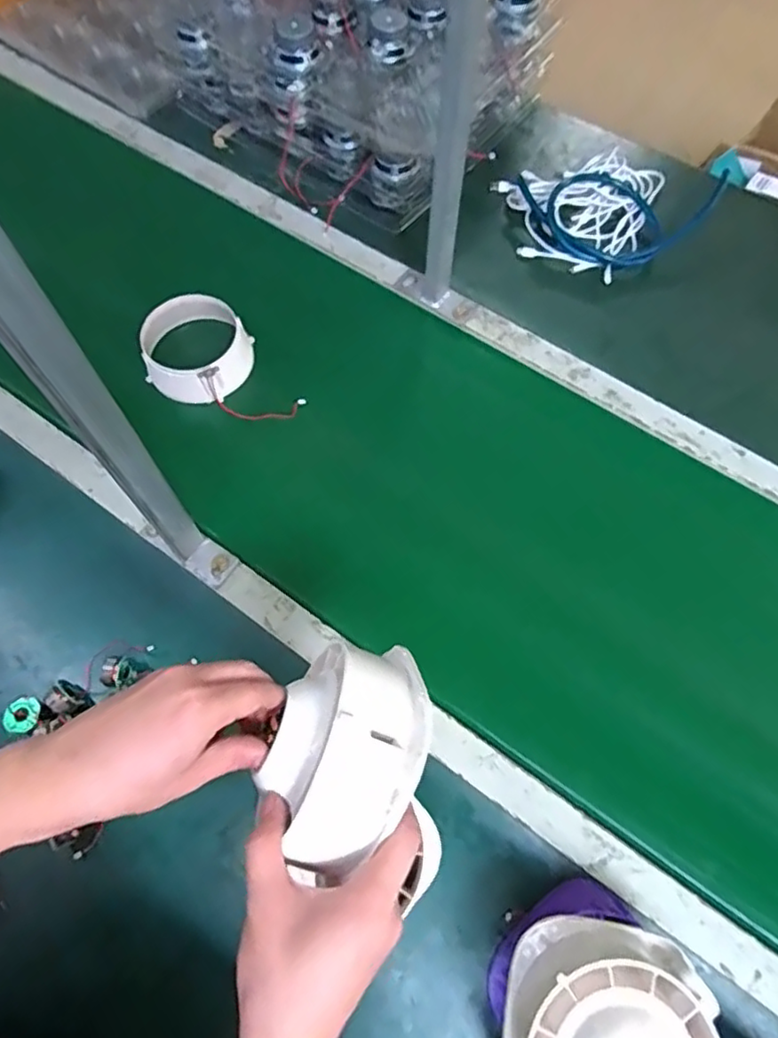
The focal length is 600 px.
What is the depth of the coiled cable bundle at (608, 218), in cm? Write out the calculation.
Edge pixels: (523, 228), (728, 179)
True size ≈ 28.6 cm
Apparent size = sqrt((728 - 523)^2 + (228 - 179)^2) = 211 px
Distance = focal length * true size / apparent size = 600 * 28.6 / 211 = 81.3 cm
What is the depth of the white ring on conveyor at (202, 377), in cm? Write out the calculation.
Edge pixels: (140, 349), (254, 349)
True size ≈ 13.8 cm
Apparent size = 254 - 140 = 114 px
Distance = focal length * true size / apparent size = 600 * 13.8 / 114 = 72.6 cm
